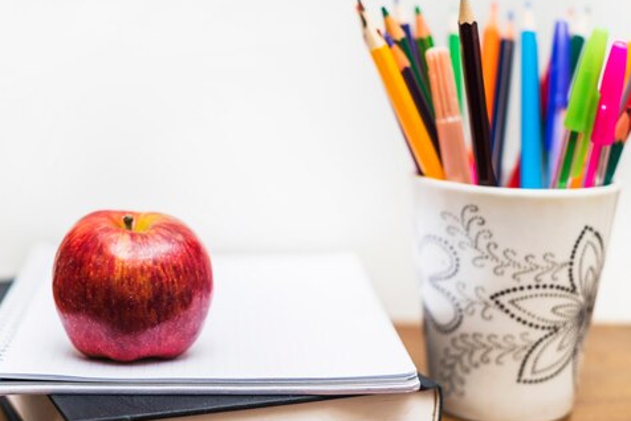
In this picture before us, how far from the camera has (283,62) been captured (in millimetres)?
789

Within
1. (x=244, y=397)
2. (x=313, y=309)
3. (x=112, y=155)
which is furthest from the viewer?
(x=112, y=155)

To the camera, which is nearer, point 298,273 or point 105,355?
point 105,355

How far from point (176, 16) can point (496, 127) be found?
286 mm

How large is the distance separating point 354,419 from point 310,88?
33cm

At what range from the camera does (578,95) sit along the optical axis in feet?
1.94

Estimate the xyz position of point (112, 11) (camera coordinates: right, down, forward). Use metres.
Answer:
(-0.17, -0.17, 0.77)

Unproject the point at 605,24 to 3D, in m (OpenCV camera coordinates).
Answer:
(0.24, -0.15, 0.79)

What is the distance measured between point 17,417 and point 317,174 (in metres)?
0.33

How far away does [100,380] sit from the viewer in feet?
1.73

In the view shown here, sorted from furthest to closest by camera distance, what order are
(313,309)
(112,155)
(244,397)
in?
(112,155)
(313,309)
(244,397)

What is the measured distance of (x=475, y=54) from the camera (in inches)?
22.0

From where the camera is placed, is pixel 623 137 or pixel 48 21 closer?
pixel 623 137

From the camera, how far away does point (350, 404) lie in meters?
0.55

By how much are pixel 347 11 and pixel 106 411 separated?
417 millimetres

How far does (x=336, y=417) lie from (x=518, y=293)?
0.15 meters

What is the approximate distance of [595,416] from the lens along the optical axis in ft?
2.16

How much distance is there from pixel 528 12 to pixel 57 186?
1.37 feet

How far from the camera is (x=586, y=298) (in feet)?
2.06

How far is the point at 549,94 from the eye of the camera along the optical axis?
65cm

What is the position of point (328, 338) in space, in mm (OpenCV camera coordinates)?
(8, 84, 610)

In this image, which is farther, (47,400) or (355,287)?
(355,287)

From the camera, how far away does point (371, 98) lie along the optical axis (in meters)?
0.80
